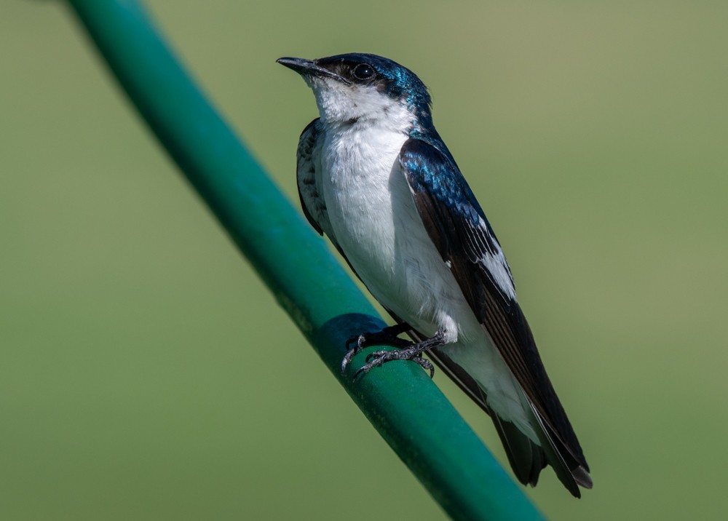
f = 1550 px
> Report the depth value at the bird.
39.7 cm
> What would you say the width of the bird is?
5.1 cm
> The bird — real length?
13.0 cm
